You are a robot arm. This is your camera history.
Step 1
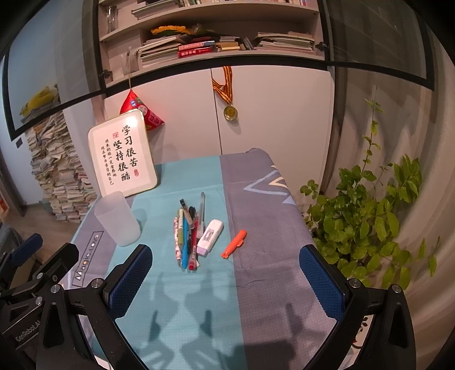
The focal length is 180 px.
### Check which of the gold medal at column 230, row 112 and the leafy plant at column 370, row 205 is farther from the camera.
gold medal

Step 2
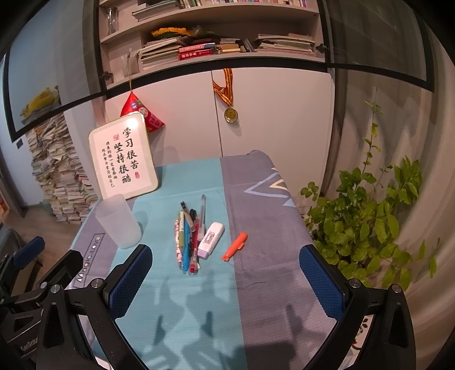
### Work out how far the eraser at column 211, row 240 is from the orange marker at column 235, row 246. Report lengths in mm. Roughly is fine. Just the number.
46

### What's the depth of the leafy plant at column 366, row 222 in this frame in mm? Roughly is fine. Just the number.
443

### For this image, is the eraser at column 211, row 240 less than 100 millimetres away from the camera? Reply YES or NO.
NO

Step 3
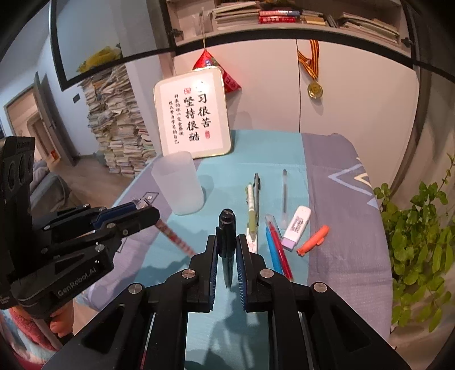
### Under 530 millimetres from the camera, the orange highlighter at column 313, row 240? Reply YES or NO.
YES

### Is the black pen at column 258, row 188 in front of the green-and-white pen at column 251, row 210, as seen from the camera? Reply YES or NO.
NO

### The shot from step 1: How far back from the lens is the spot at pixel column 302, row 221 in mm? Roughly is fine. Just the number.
332

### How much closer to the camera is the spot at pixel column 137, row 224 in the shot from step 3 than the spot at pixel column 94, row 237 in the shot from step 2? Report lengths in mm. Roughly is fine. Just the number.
221

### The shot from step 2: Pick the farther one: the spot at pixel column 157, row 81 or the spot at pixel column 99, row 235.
spot at pixel column 157, row 81

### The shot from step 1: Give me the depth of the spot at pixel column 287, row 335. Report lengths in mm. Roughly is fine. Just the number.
169

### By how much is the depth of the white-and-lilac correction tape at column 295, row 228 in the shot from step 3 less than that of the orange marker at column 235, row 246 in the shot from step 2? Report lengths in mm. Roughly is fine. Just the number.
57

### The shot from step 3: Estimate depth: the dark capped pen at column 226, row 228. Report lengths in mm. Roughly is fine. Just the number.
104

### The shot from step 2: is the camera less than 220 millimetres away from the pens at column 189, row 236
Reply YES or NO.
NO

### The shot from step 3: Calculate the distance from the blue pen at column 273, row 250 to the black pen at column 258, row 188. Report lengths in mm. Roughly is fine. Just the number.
135

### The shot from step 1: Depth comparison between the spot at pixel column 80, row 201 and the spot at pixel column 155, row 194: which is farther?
spot at pixel column 80, row 201

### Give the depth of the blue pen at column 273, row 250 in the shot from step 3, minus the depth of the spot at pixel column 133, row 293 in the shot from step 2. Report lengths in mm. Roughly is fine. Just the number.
160

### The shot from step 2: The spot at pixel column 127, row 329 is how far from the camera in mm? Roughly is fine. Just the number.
184

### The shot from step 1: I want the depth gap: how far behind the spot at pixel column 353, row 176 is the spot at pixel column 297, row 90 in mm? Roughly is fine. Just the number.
177

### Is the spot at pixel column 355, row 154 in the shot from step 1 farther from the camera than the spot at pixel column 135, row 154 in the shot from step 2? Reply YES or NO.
YES

